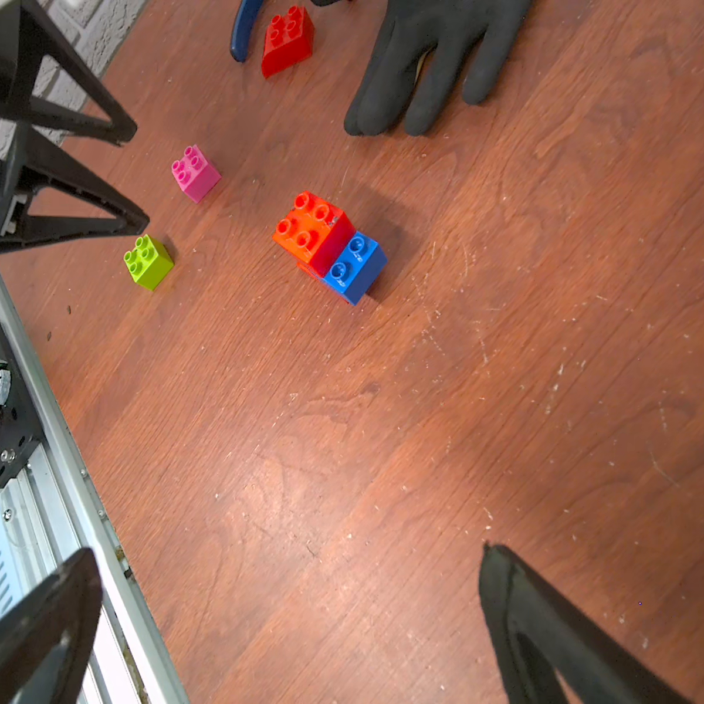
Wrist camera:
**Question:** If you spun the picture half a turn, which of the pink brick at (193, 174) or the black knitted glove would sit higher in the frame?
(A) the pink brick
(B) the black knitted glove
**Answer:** A

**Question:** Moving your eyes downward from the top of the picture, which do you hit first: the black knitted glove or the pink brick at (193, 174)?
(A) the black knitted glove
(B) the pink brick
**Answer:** A

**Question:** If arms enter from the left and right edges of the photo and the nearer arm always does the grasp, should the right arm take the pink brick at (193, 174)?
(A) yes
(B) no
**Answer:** B

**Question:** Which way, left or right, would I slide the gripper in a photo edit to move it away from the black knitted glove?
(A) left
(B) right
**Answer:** A

